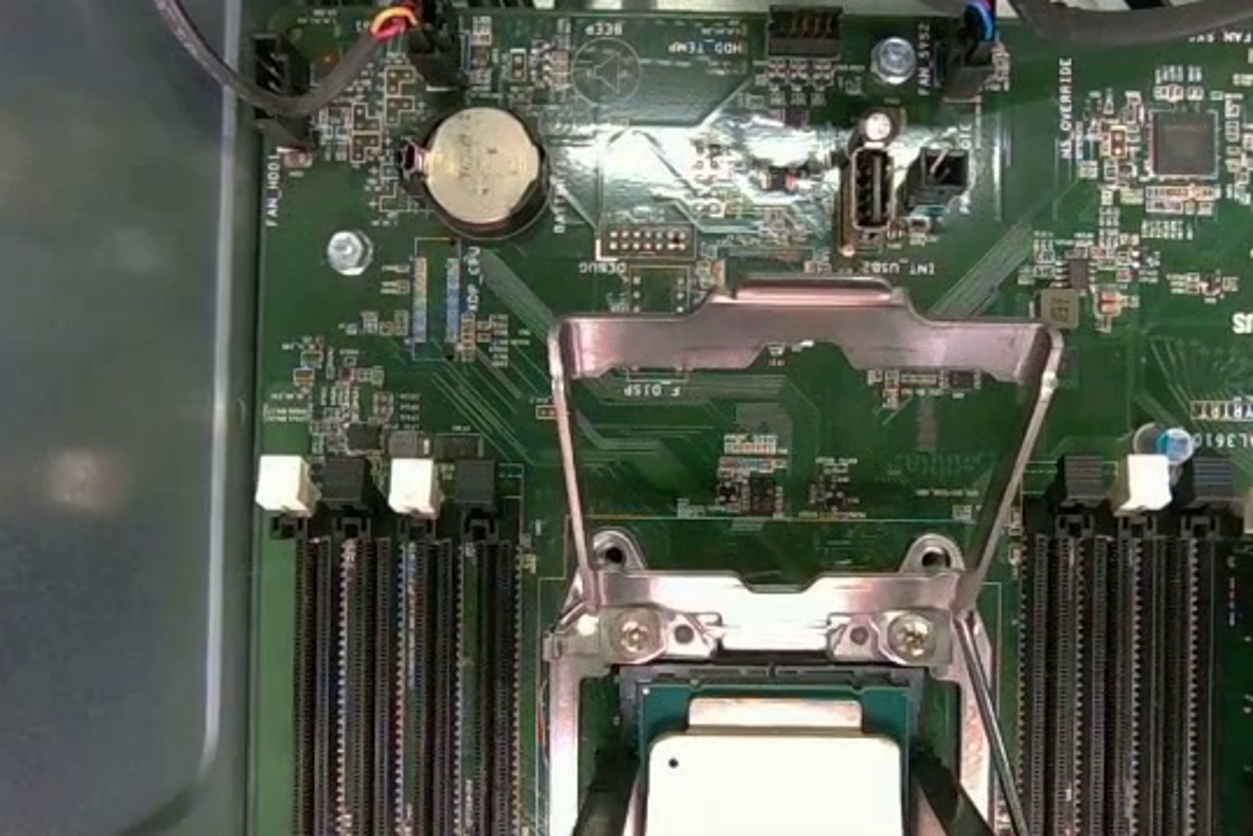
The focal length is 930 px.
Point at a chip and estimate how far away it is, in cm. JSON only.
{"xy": [1184, 136], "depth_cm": 16.2}
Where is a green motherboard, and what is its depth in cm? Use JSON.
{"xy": [1230, 224], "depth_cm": 16.2}
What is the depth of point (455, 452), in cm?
16.0
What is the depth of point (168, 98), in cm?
13.6
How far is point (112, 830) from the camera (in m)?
0.13
